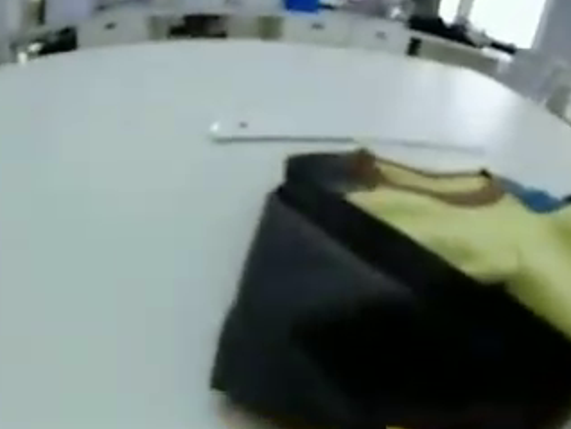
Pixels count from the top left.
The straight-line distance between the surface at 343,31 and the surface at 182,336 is 228 centimetres.
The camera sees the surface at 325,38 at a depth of 209 centimetres.
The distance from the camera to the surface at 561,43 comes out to 314 centimetres.
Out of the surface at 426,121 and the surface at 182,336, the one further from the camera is the surface at 426,121.
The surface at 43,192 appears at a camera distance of 24 centimetres.
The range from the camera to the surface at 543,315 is 11 centimetres.
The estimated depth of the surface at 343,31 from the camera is 209 centimetres.
